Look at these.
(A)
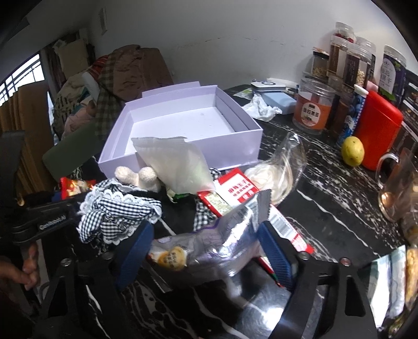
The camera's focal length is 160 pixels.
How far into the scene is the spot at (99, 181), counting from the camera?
9.1 inches.
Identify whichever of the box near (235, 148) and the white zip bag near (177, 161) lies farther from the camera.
The box.
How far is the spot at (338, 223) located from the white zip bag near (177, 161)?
8.4 inches.
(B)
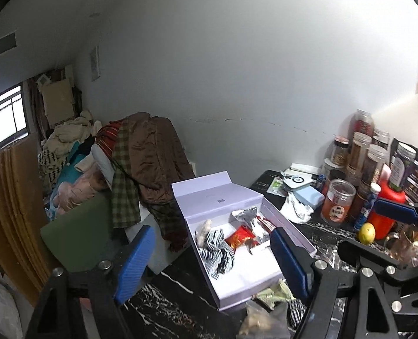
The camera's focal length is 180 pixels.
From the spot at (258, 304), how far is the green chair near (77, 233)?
37.2 inches.
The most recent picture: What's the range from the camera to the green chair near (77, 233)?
28.9 inches.
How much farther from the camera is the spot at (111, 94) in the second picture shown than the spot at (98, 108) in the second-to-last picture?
31.2 inches.
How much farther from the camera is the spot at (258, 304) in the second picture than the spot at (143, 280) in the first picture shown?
4.4 inches.
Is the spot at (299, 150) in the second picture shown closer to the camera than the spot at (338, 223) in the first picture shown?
No.
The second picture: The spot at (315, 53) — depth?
17.0 inches.
